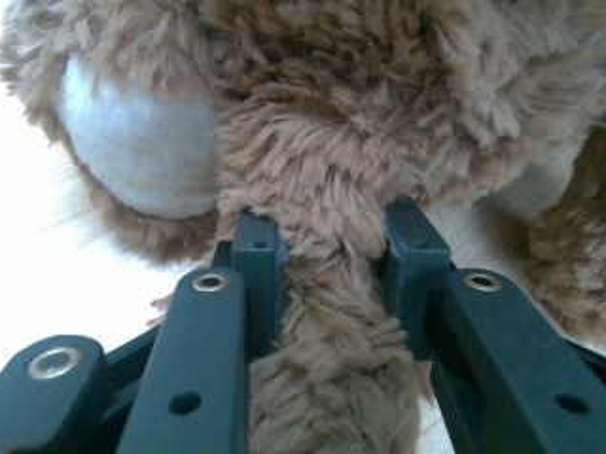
Prompt: The bear at pixel (332, 313) is how far from the camera? Round it.
Response: 8 centimetres

Prompt: Estimate, in the real 3D scene, the distance from the bear at pixel (332, 313) to the spot at pixel (16, 341). Round it.
Response: 9 centimetres

Prompt: How far is the spot at pixel (288, 214) from me, looking through this camera? Round it.
Response: 9 centimetres

Prompt: What's the straight distance from the spot at pixel (63, 349) over to the spot at pixel (214, 114)? Round it.
Response: 5 centimetres

Prompt: Depth of the spot at pixel (322, 341) from the viewer? Round it.
Response: 8 centimetres

Prompt: Measured from the camera, is the spot at pixel (214, 114) farther than the spot at pixel (63, 349)?
Response: Yes

Prompt: Let me know the depth of the spot at pixel (317, 122). Round it.
Response: 9 centimetres

